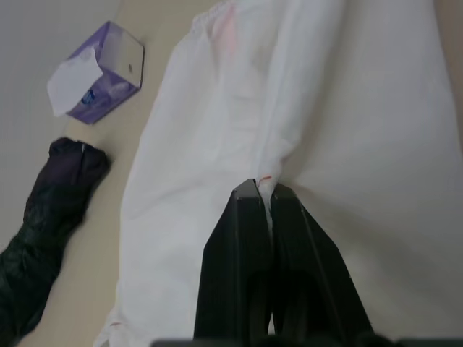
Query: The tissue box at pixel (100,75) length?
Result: Somewhere around 15.8 cm.
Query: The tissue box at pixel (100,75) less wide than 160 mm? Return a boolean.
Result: True
